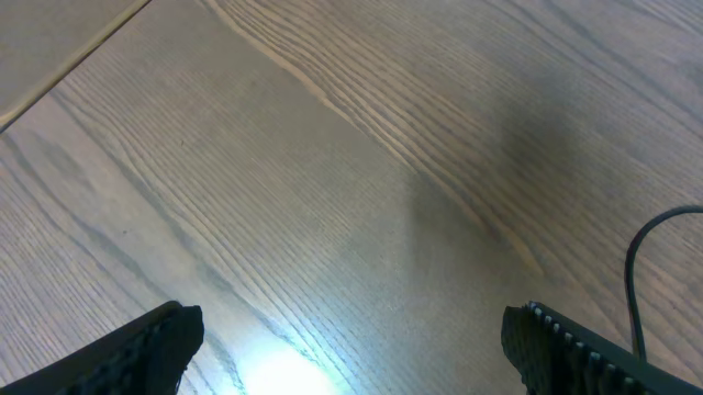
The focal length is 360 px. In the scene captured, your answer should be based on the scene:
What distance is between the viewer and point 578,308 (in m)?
0.294

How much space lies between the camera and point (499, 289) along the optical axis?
303 mm

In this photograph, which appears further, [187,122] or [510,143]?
[187,122]

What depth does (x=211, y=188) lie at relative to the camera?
348 mm

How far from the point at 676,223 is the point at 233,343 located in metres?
0.397

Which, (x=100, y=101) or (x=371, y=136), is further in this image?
(x=100, y=101)

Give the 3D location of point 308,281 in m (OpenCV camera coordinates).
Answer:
(-0.041, 0.074, 0.318)

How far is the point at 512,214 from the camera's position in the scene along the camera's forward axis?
317 millimetres

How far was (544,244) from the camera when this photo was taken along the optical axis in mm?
309

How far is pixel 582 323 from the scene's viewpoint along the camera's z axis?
29.1 centimetres

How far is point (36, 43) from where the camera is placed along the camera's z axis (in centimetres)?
40.9

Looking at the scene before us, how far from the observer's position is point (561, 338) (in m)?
0.079

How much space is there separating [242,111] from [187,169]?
0.081 m

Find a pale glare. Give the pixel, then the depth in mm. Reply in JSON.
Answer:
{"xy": [275, 368], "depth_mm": 303}

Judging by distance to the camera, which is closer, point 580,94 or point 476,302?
point 476,302

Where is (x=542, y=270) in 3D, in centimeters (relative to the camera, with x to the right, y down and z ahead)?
(16.1, 6.2, 30.4)

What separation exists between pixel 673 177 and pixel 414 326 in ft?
0.872

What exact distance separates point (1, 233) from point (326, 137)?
0.341m
